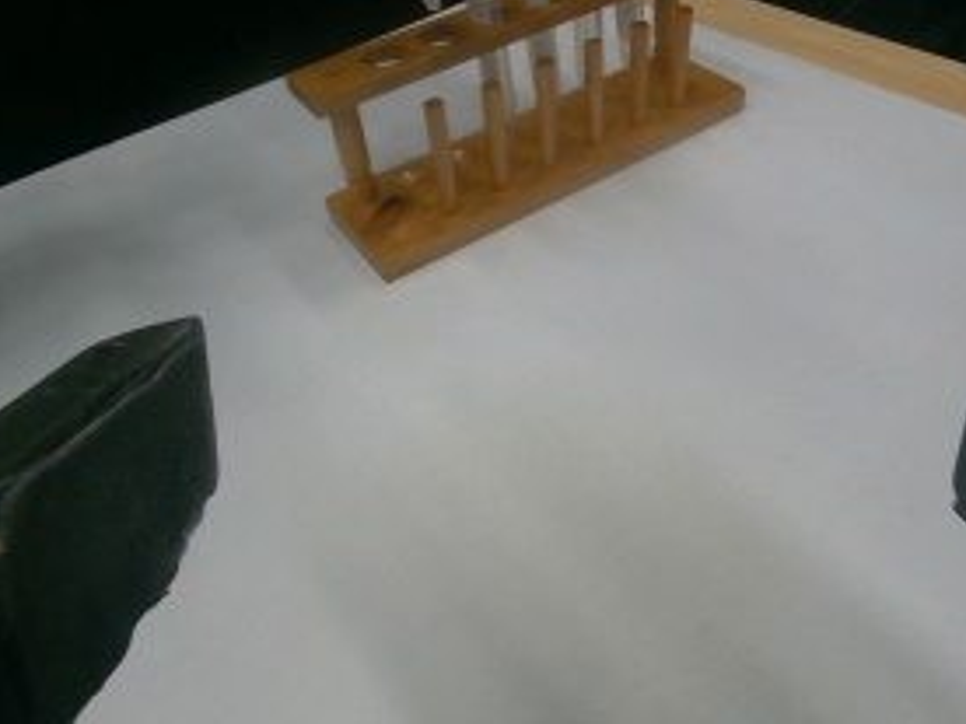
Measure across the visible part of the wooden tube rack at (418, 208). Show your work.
Physical size ≈ 19.7 cm
Opposite edges: (345, 173), (686, 47)
Size in the image = √((686 − 345)² + (173 − 47)²) = 364 px
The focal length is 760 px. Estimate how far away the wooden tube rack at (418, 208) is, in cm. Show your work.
Distance from the camera = focal length × physical size ÷ size in the image = 760 × 19.7 ÷ 364 = 41.1 cm
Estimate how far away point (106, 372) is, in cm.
7.5
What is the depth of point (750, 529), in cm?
25.5
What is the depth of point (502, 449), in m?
0.289
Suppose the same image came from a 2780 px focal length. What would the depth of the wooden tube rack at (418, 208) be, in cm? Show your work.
Distance from the camera = focal length × physical size ÷ size in the image = 2780 × 19.7 ÷ 364 = 150.5 cm
